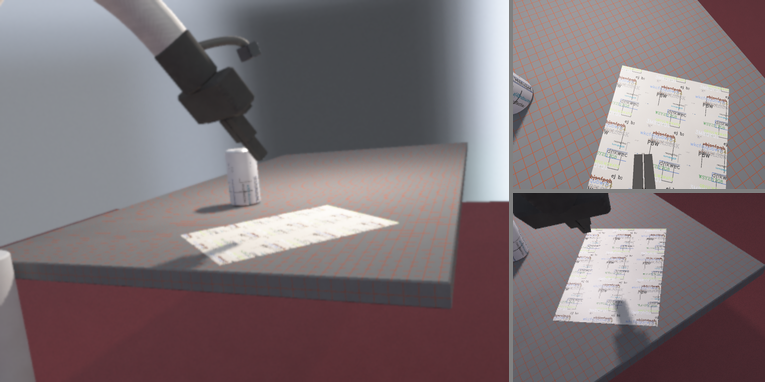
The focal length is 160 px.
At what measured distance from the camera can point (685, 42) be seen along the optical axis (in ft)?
1.113

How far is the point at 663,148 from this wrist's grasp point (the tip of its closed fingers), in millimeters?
127

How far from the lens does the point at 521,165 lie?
0.813 ft

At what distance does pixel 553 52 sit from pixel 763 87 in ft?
1.366

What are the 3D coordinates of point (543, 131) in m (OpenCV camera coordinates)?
(-0.157, 0.061, 0.266)

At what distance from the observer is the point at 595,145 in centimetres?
26.3

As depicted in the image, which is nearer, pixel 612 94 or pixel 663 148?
pixel 663 148

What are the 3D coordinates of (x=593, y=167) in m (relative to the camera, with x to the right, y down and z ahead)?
(-0.072, 0.115, 0.252)

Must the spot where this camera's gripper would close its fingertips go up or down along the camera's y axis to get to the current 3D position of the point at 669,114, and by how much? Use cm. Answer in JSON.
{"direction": "up", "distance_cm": 2.6}

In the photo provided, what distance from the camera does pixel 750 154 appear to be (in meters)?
0.273

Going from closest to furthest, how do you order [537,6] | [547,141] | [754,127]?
[547,141] → [754,127] → [537,6]

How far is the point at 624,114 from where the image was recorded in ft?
0.926

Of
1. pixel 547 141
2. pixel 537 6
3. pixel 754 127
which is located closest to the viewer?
pixel 547 141

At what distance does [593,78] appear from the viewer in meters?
0.301

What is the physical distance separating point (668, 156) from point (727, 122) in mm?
122

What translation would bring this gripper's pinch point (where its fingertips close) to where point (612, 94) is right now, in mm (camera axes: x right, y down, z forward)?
(-52, -63, 144)

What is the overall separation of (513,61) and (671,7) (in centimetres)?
34.6

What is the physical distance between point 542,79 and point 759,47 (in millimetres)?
1783

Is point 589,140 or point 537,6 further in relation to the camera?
point 537,6

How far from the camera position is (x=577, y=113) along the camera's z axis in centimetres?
27.9

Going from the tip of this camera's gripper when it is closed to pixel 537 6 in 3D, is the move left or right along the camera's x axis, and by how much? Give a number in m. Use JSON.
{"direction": "left", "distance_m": 0.224}

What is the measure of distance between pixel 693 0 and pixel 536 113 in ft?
1.345

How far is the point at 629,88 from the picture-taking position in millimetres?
298

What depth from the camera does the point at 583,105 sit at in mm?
283

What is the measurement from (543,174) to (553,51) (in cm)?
21.8

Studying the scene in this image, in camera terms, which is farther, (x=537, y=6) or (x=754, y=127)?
(x=537, y=6)

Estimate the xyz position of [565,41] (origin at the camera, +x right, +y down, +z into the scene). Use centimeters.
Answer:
(-14.8, -10.6, 32.4)
